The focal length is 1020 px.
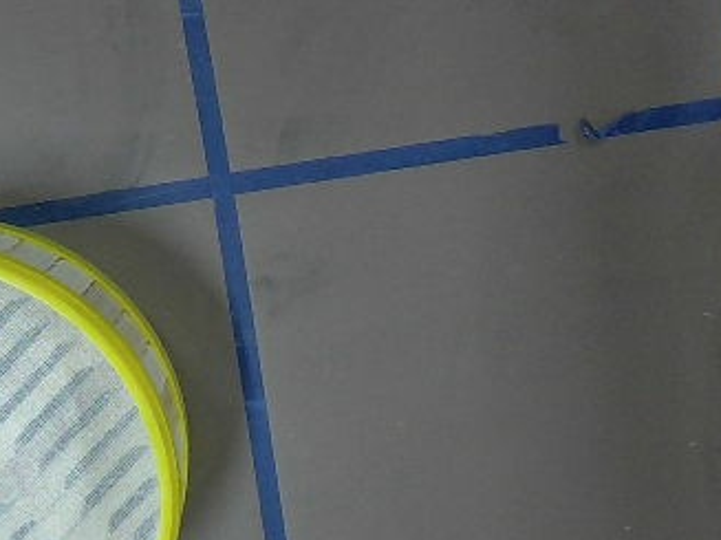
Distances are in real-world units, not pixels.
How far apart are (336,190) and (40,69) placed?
14.3 centimetres

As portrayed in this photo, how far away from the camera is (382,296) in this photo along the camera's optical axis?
0.474 m

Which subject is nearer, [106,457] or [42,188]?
[106,457]

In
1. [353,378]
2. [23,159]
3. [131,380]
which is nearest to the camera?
[131,380]

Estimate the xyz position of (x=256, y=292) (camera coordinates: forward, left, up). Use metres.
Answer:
(0.468, 0.048, -0.010)

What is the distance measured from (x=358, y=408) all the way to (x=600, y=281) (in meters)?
0.127

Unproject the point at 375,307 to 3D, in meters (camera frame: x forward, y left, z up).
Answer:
(0.474, -0.007, -0.017)

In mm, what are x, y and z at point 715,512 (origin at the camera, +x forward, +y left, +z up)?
(505, -168, -115)

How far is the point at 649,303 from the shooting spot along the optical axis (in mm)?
484

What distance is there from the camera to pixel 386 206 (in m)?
0.466

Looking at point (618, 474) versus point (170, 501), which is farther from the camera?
point (618, 474)

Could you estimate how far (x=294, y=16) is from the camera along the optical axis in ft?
1.465

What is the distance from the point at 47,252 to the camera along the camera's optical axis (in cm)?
43.8

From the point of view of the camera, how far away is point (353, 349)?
0.477 meters

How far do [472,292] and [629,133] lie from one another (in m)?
0.101

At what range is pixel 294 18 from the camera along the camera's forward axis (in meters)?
0.447

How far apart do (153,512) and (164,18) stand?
0.696ft

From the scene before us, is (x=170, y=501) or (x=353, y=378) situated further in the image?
(x=353, y=378)

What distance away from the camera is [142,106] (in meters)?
0.449

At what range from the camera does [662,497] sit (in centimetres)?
50.2

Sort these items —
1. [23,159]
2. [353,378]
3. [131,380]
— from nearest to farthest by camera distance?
[131,380] < [23,159] < [353,378]

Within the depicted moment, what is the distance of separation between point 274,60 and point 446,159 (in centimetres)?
9.0

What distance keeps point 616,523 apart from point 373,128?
221 millimetres
